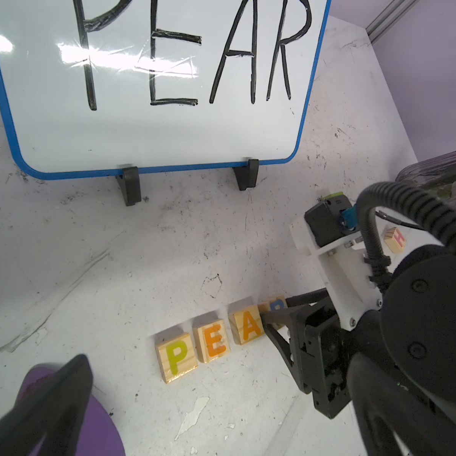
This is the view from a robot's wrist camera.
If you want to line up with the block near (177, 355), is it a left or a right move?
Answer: Left
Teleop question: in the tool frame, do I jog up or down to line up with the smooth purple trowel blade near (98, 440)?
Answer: Down
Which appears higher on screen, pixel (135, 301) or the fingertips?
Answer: Pixel (135, 301)
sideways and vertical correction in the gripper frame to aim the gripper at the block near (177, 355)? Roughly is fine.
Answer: 0.04 m to the left, 0.11 m down
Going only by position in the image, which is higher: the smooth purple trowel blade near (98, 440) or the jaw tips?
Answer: The jaw tips
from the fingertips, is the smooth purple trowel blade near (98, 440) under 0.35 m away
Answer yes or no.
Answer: Yes
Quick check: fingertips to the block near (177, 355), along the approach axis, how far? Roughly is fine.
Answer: 0.09 m
